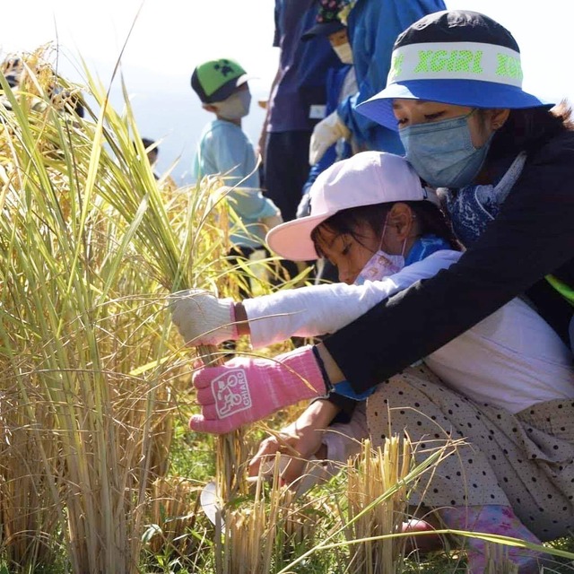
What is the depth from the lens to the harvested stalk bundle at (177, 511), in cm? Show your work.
Edge pixels: (176, 477), (171, 555)
Physical span across the line of sight ~ 15.7 cm
Apparent span = sqrt((176 - 171)**2 + (555 - 477)**2) = 78 px
Focal length ~ 1000 px
Depth = focal length * physical span / apparent span = 1000 * 15.7 / 78 = 201.3 cm
